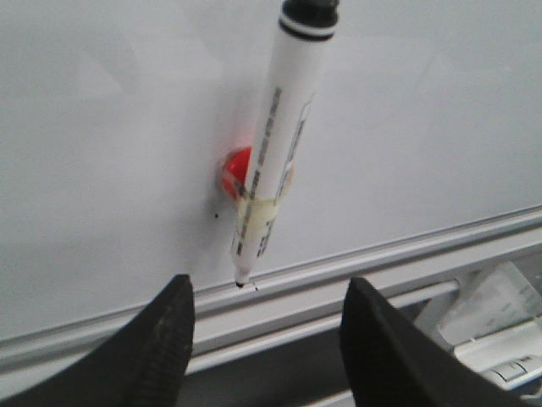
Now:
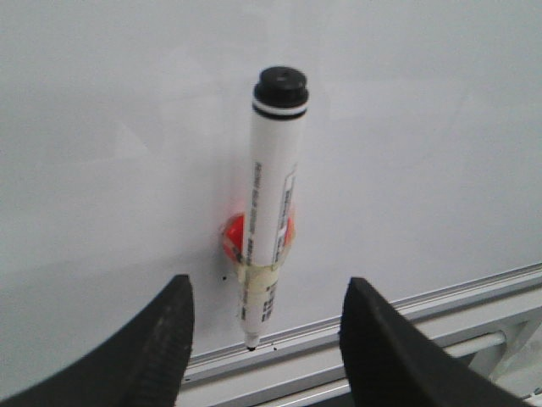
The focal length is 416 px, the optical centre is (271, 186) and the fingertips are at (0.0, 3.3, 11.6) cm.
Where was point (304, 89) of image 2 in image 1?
[334, 11]
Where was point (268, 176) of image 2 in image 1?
[287, 104]
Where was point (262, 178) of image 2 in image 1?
[279, 105]
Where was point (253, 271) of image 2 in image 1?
[256, 205]
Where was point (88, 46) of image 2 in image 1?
out of view
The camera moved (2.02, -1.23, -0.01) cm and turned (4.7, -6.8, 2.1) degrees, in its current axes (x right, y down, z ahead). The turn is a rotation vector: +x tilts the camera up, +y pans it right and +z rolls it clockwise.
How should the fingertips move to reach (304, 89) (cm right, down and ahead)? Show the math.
Same point in image 1: (334, 11)
Lens distortion: small
Corrected for the turn = (334, 11) rotated by (-4.7, 6.8, -2.1) degrees = (377, 43)
Shift in x = 377 − 304 = 73 px
Pixels from centre = 377 − 271 = 106 px
Depth = (focal length × move right − pixels from centre × move ahead) ÷ shift = (416 × 2.02 − 106 × (-0.01)) ÷ 73 = (840.32 − (-1.06)) ÷ 73 = 841.38 ÷ 73 = 11.5 cm
Right of the camera = (x − centre x) × depth ÷ focal length = (304 − 271) × 11.5 ÷ 416 = 0.9 cm
Down from the camera = (y − centre y) × depth ÷ focal length = (89 − 186) × 11.5 ÷ 416 = -2.7 cm
Offset = (right, down, depth) − fingertips = (0.9, -2.7, 11.5) − (0.0, 3.3, 11.6) = (0.9, -6.0, -0.1) cm
Between the fingers? no
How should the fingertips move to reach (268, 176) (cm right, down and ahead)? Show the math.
Same point in image 1: (287, 104)
Lens distortion: small
Corrected for the turn = (287, 104) rotated by (-4.7, 6.8, -2.1) degrees = (334, 137)
Shift in x = 334 − 268 = 66 px
Pixels from centre = 334 − 271 = 63 px
Depth = (focal length × move right − pixels from centre × move ahead) ÷ shift = (416 × 2.02 − 63 × (-0.01)) ÷ 66 = (840.32 − (-0.63)) ÷ 66 = 840.95 ÷ 66 = 12.7 cm
Right of the camera = (x − centre x) × depth ÷ focal length = (268 − 271) × 12.7 ÷ 416 = -0.1 cm
Down from the camera = (y − centre y) × depth ÷ focal length = (176 − 186) × 12.7 ÷ 416 = -0.3 cm
Offset = (right, down, depth) − fingertips = (-0.1, -0.3, 12.7) − (0.0, 3.3, 11.6) = (-0.1, -3.6, 1.1) cm
Between the fingers? no
